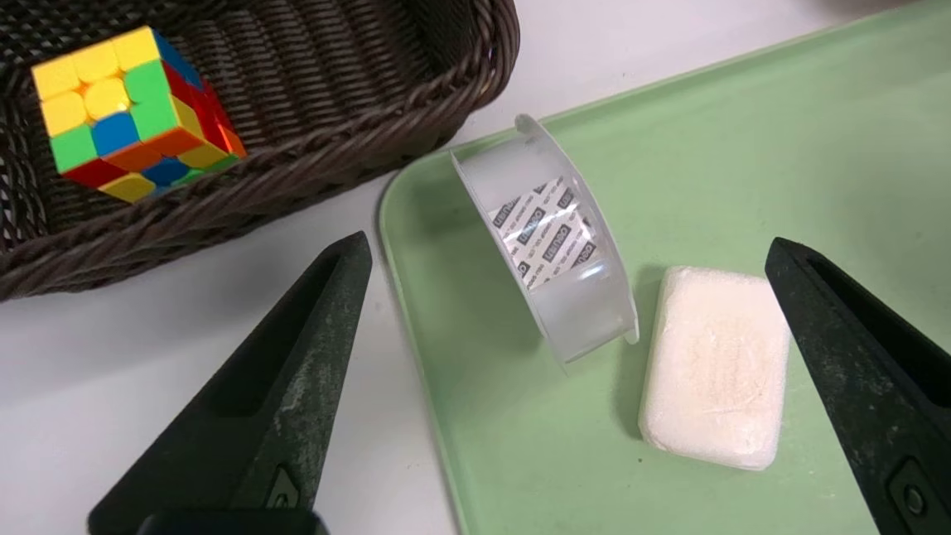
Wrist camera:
I need the width of the matte white rounded soap-like block.
around 0.060 m
How long would the matte white rounded soap-like block be if I held it up to a ruler?
around 0.085 m
In this picture, how far from the camera is the puzzle cube?
around 0.232 m
Give the depth of the matte white rounded soap-like block relative to the camera.
around 0.236 m
Distance, the puzzle cube at (132, 111) to the matte white rounded soap-like block at (716, 365)?
around 0.281 m
